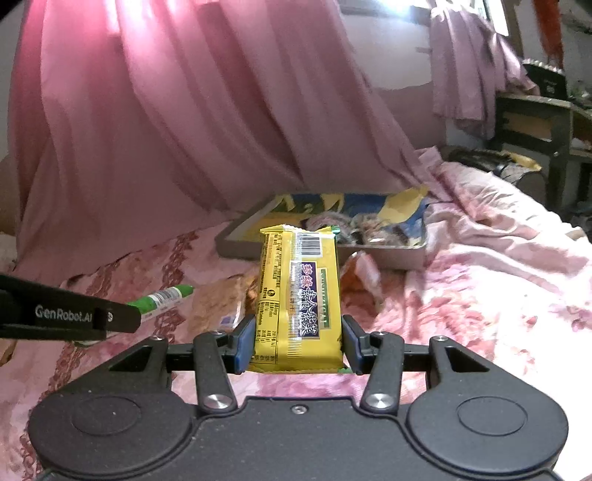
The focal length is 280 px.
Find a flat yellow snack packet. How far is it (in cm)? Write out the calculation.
Position in the image: (299, 303)
Endpoints: (257, 298), (339, 298)
Span in pixels = 339 - 257 = 82 px
Actual span ~ 4.3 cm
Depth = focal length * actual span / span in pixels = 280 * 4.3 / 82 = 14.7 cm
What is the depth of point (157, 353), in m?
0.08
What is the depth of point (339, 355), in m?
0.12
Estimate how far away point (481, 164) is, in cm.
58.9
